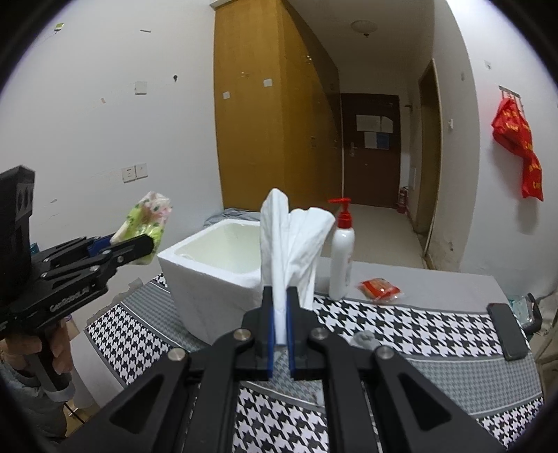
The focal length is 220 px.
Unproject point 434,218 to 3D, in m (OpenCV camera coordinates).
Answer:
(1.519, -0.185, 1.685)

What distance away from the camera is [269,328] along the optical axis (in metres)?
0.085

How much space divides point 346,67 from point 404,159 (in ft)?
6.419

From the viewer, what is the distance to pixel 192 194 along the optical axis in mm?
1435

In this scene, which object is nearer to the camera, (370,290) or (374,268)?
(370,290)

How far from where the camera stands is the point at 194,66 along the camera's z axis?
44.11 inches

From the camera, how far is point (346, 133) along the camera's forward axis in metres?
3.340

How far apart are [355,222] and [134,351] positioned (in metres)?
3.016

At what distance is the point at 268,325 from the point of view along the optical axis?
86 millimetres

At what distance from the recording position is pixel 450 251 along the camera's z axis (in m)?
1.216

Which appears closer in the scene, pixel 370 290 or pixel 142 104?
pixel 370 290

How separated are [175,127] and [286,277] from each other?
1.464 metres

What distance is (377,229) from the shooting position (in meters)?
2.660

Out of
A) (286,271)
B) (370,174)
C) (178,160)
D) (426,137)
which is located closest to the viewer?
(286,271)

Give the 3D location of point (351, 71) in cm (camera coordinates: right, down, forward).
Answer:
(126.6, -293.5, 278.0)

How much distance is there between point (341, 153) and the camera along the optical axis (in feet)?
11.408

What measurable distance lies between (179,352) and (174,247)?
0.878 ft
